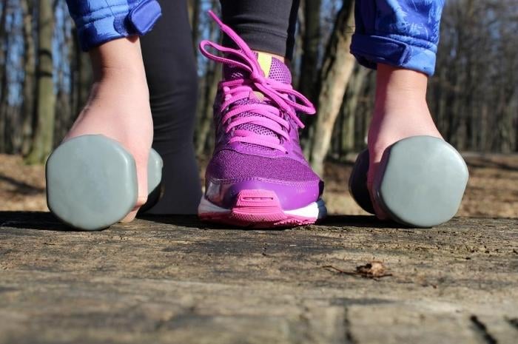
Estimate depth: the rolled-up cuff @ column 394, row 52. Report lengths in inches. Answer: 27.6 inches
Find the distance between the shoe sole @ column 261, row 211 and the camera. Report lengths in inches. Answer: 25.7 inches
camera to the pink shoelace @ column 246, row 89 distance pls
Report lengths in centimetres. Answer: 73.1 centimetres
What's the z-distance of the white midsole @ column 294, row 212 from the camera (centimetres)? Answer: 67.4 centimetres
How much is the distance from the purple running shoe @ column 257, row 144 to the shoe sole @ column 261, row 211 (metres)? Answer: 0.073 metres
